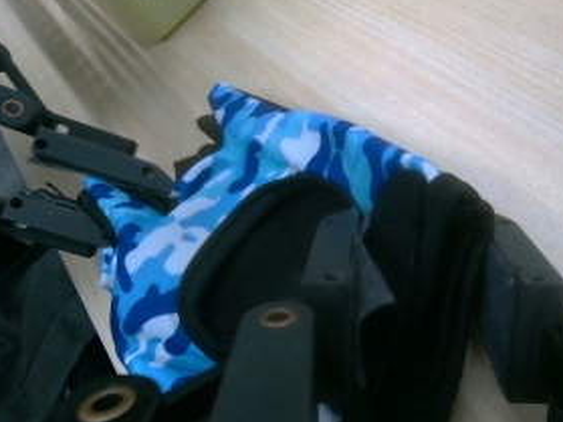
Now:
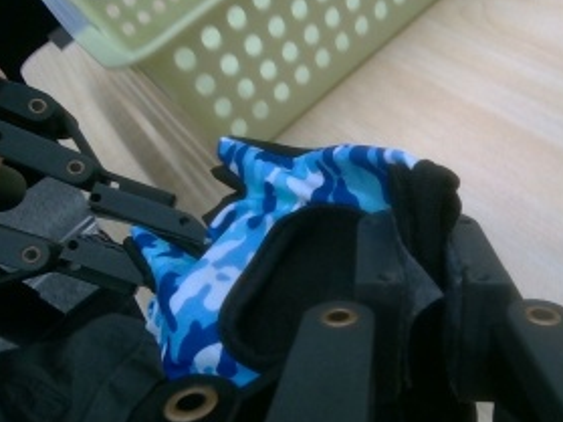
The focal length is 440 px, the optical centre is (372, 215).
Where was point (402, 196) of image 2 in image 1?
moved
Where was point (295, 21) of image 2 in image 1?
out of view
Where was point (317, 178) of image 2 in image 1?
moved
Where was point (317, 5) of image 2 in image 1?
out of view
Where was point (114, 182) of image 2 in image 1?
moved
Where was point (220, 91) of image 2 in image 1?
out of view
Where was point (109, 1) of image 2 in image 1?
out of view
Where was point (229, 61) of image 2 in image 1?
out of view
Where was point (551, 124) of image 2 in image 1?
out of view
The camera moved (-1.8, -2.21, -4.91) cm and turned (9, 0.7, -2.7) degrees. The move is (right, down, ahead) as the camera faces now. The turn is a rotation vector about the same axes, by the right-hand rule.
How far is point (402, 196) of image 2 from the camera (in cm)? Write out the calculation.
Match in image 1: it moved, so can't triangulate
Depth ~ 9.2 cm
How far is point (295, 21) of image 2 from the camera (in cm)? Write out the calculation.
Match in image 1: out of view, so can't triangulate
Depth ~ 21.7 cm
